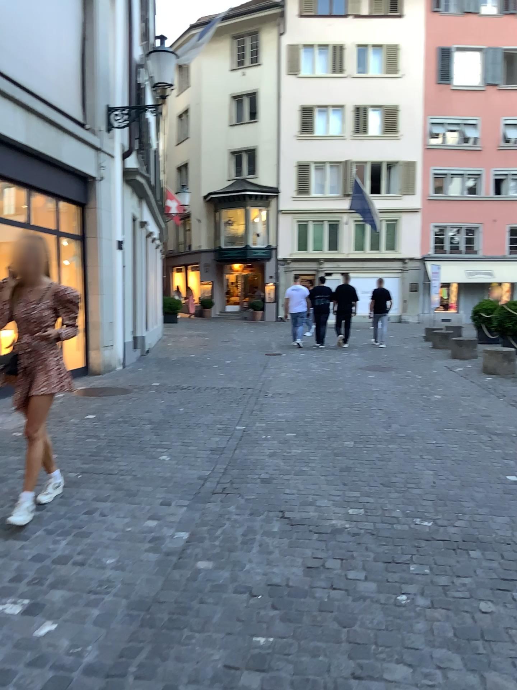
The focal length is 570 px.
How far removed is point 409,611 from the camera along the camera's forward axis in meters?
2.36

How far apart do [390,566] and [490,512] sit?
1.00 metres

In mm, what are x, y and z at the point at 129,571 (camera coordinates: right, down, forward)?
(-619, 1128, 2756)

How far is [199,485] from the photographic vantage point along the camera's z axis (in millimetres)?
3973

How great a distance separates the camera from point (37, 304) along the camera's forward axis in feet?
11.3

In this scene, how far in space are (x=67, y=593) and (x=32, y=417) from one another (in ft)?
3.96

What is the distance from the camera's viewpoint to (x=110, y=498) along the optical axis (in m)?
3.69

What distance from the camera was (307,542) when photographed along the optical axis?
3062mm

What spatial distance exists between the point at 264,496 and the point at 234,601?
1284mm

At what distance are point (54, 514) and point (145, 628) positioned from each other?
1359 millimetres

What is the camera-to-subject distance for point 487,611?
2.36 m

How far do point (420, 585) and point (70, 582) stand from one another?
161 cm

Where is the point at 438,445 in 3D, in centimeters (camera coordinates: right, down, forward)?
(153, 90, 481)

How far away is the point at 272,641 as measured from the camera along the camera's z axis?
2.19 meters

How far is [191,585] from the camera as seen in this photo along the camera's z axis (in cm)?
263

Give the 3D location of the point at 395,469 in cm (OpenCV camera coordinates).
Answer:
(103, 98, 424)

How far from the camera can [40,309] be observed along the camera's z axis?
136 inches
